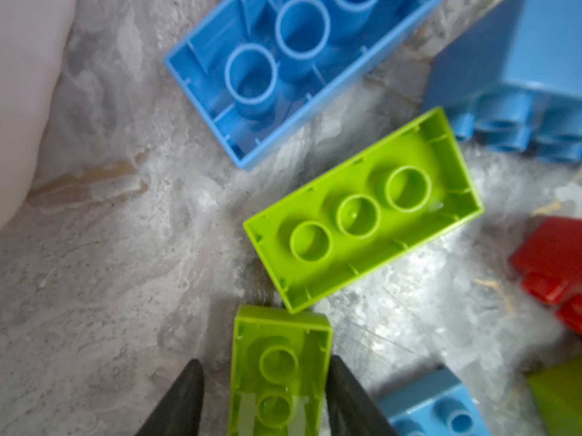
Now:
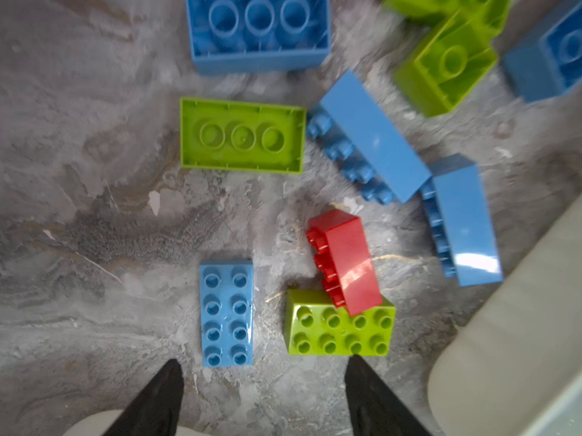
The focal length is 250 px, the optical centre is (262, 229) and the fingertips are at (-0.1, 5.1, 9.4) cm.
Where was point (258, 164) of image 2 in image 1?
[399, 237]
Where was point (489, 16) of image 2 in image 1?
out of view
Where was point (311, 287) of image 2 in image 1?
[567, 356]
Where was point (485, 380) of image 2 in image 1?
out of view
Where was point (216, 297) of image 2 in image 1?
out of view
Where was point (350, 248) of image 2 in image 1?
out of view
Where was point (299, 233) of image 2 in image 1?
[502, 287]
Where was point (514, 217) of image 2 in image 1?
out of view
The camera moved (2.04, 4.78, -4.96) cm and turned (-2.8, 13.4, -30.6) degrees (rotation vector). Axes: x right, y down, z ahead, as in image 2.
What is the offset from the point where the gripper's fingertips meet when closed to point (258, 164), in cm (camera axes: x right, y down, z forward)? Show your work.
Match in image 1: (399, 237)
Lens distortion: small
Without the rotation = (399, 237) rotated by (2.8, -13.4, 30.6) degrees = (315, 273)
Parallax in y = 273 - 164 = 109 px
Pixels from centre = 273 - 229 = 44 px
Depth = (focal length * move down - pixels from centre * move ahead) / parallax = (250 * 4.78 - 44 * (-4.96)) / 109 = (1195 - (-218.24)) / 109 = 1413.24 / 109 = 13.0 cm
Right of the camera ≈ -0.2 cm
Down from the camera ≈ -3.1 cm
Offset = (right, down, depth) - fingertips = (-0.2, -3.1, 13.0) - (-0.1, 5.1, 9.4) = (-0.1, -8.2, 3.6) cm
Would the fingertips close on that exact spot? no
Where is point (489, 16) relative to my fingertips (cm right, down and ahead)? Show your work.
Match in image 1: out of view, so can't triangulate
Estimated depth ≈ 13.0 cm
Right of the camera ≈ 11.8 cm
Down from the camera ≈ -10.4 cm
Offset = (right, down, depth) - fingertips = (11.8, -10.4, 13.0) - (-0.1, 5.1, 9.4) = (11.9, -15.5, 3.6) cm
Would the fingertips close on that exact spot? no
